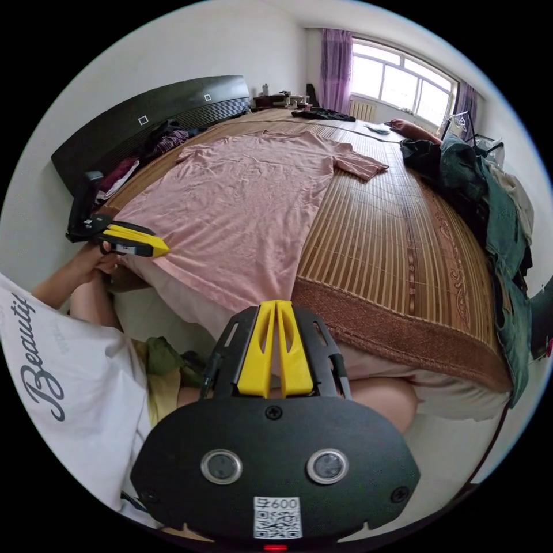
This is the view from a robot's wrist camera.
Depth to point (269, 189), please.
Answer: 17.0 inches
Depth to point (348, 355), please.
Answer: 9.1 inches
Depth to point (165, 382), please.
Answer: 14.3 inches
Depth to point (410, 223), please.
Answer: 13.4 inches
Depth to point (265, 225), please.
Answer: 14.3 inches
